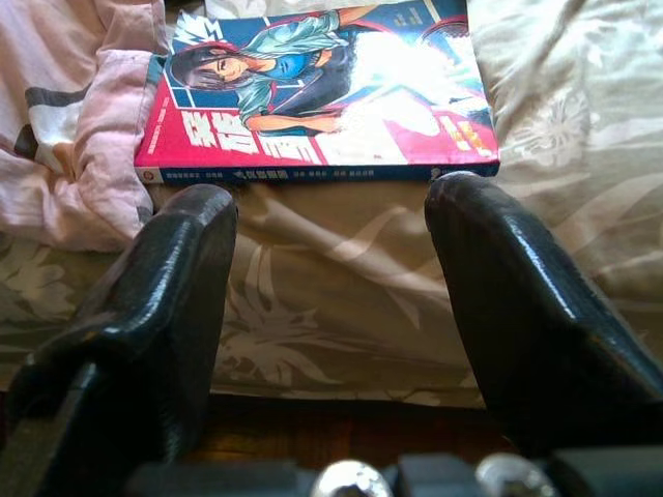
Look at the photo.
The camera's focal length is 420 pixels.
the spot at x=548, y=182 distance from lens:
0.24 meters
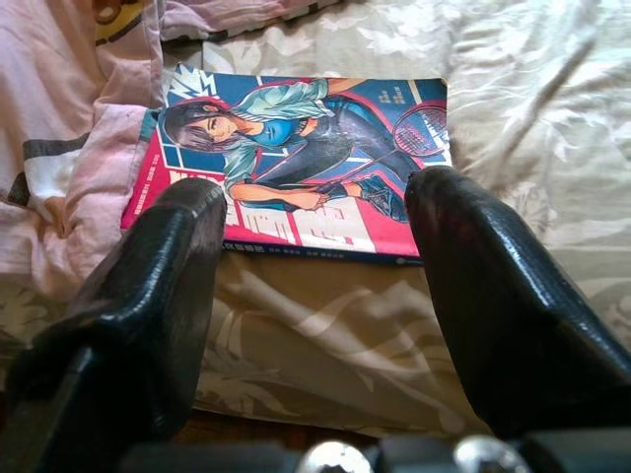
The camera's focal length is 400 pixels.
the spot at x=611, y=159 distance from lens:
0.30 meters
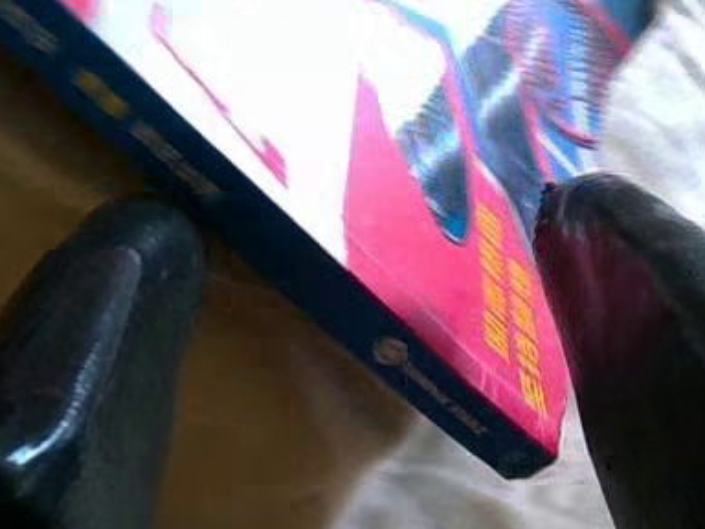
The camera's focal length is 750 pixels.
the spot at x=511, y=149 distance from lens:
0.14 meters
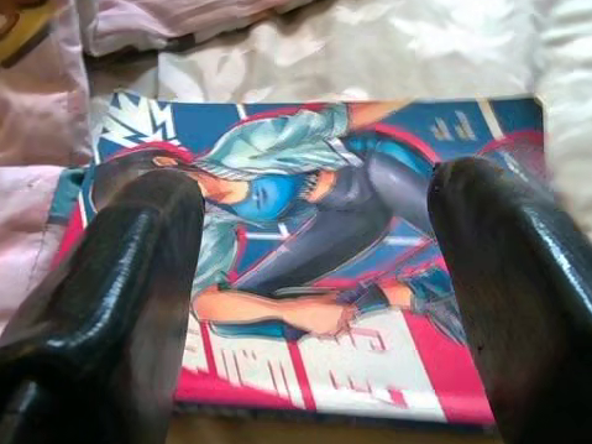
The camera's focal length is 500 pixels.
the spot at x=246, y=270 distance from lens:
0.20 meters
